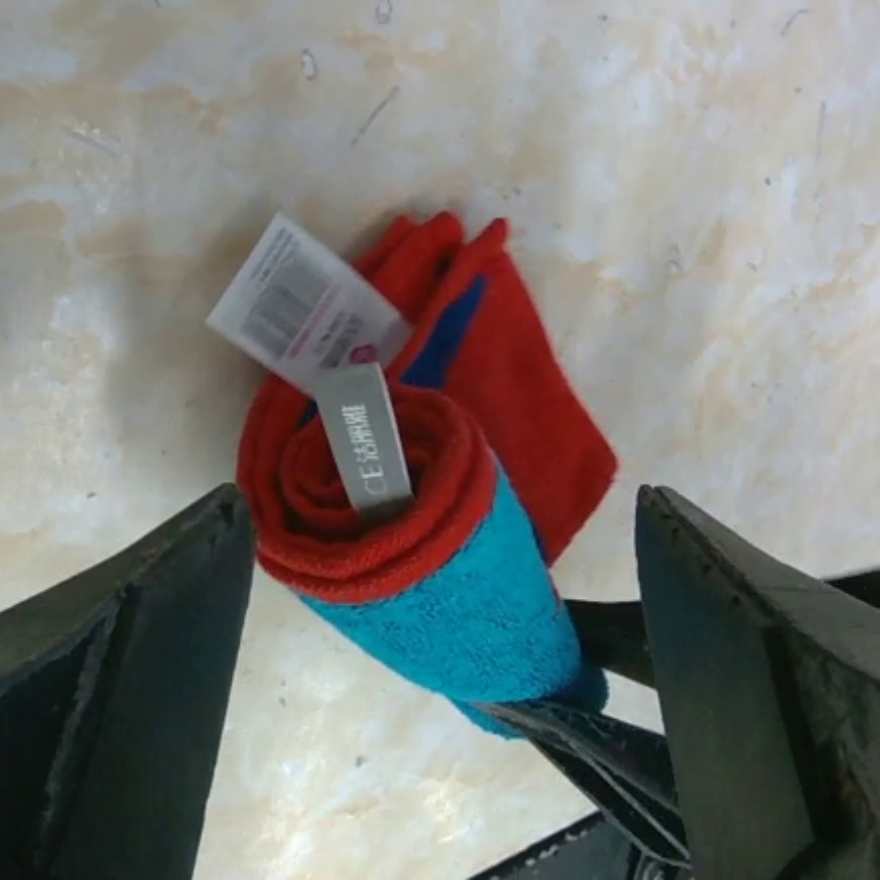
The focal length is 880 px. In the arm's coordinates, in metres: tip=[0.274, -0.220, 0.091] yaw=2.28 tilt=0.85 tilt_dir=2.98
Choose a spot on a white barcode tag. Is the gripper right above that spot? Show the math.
White barcode tag: pixel (305, 315)
Where the gripper would land: (342, 454)
Error right in the image ≈ 0.019 m, after correcting for the viewing angle (in raw pixels, the point is left of the landing spot)
Error up in the image ≈ 0.016 m
Image right, in the arm's axes = (cos(yaw), sin(yaw)) = (cos(2.28), sin(2.28)) = (-0.651, 0.759)
Image up, in the arm's axes = (-sin(yaw), cos(yaw)) = (-0.759, -0.651)
Move = error right × image right + error up × image up = 0.019 × (-0.651, 0.759) + 0.016 × (-0.759, -0.651) = (-0.025, 0.004) m
Goal = tip + move = (0.274, -0.220) + (-0.025, 0.004) = (0.249, -0.216) m
Distance to move = √((-0.025)² + 0.004²) = 0.025 m
Lined up (within 0.02 m)? 0.025 ≥ 0.02, so no
